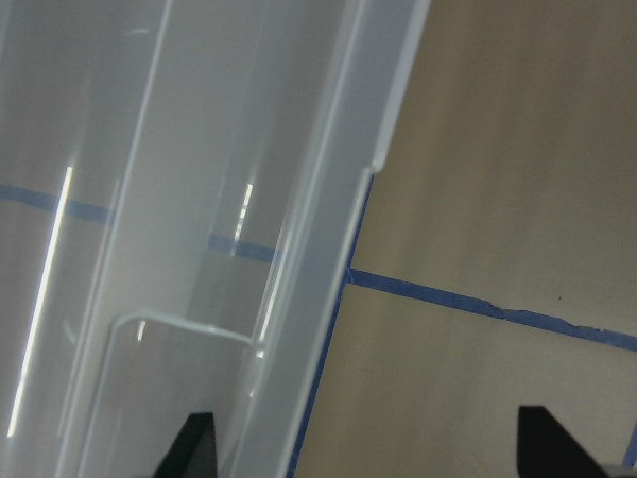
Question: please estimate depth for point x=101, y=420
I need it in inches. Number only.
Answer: 12.9

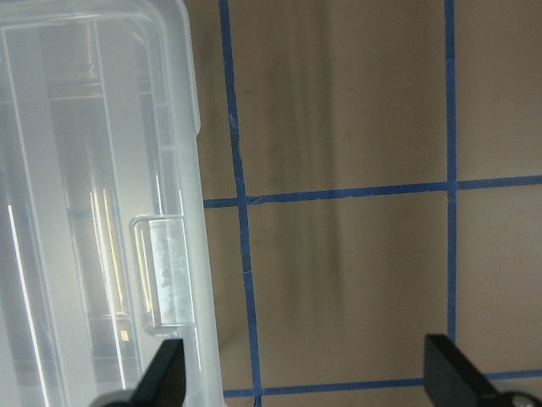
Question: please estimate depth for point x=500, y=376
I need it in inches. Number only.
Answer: 18.9

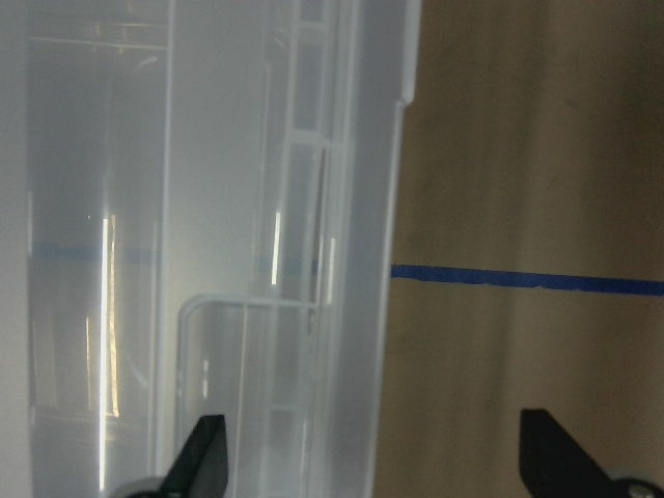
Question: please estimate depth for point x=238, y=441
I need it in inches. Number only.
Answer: 12.6

